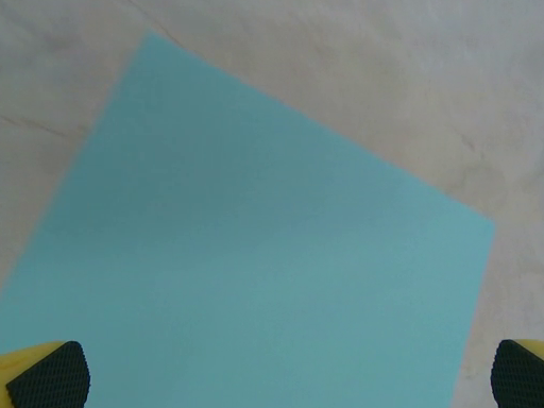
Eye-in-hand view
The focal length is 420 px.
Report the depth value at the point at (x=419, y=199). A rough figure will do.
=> 20 cm
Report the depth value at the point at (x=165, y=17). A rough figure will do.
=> 17 cm
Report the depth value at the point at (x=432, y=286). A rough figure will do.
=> 20 cm
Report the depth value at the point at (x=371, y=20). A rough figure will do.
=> 21 cm
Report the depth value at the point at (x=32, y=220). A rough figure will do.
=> 15 cm
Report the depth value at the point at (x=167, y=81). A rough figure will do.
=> 17 cm
